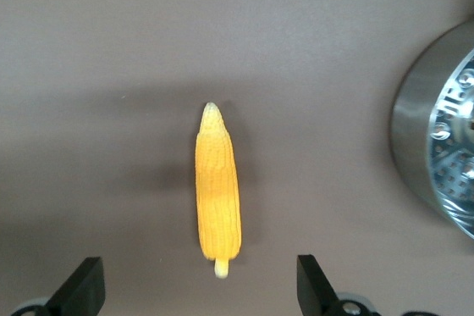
How much jaw opening does the corn require?
A. 0.100 m
B. 0.048 m
C. 0.023 m
D. 0.011 m
Answer: B. 0.048 m
What is the maximum extent of the corn?
A. 1.006 m
B. 0.214 m
C. 0.464 m
Answer: B. 0.214 m
